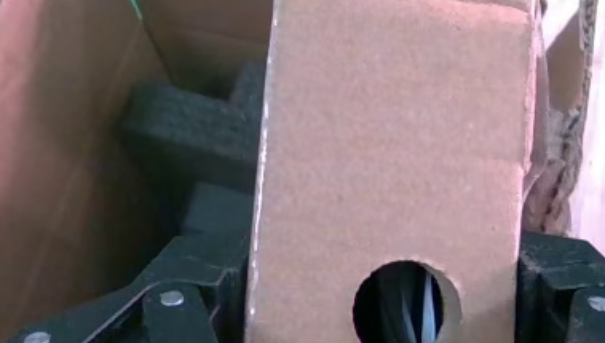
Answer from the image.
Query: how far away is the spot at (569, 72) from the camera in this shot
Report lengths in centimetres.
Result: about 34.6 cm
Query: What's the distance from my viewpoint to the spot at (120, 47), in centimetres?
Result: about 51.3 cm
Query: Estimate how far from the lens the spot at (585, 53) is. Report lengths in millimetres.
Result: about 336 mm
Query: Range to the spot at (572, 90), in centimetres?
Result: about 33.6 cm
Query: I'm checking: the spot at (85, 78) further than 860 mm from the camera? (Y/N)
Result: N
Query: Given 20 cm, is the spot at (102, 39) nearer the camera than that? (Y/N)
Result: N
